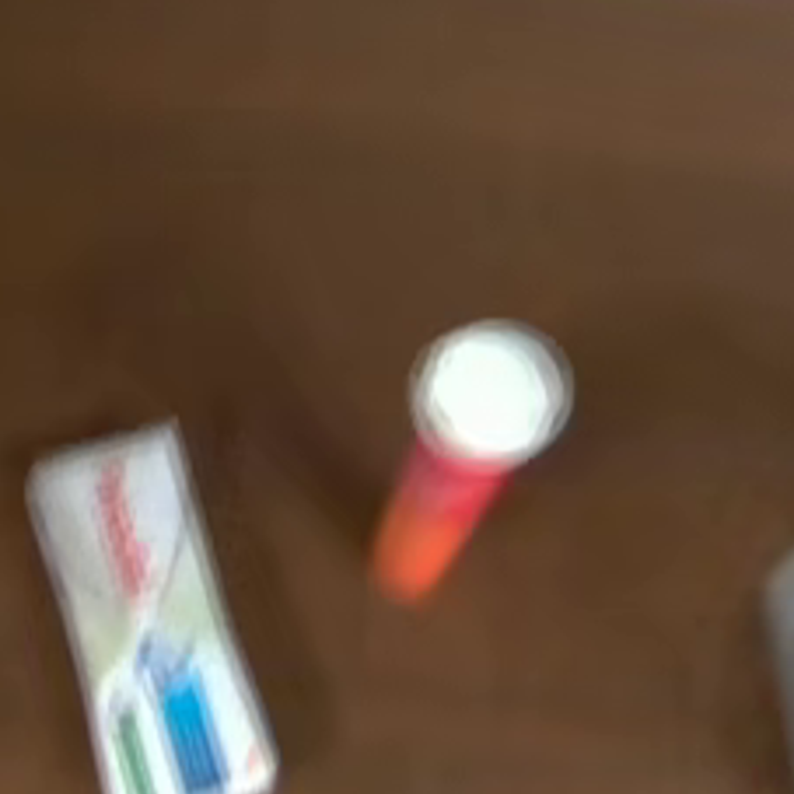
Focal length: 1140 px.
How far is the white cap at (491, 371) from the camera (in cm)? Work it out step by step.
True size ≈ 3.5 cm
Edge pixels: (491, 323), (491, 459)
Size in pixels = 459 - 323 = 136 px
Depth = focal length × true size / size in pixels = 1140 × 3.5 / 136 = 29.3 cm
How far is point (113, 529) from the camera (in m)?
0.374
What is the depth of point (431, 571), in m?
0.381
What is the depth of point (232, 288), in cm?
45.3
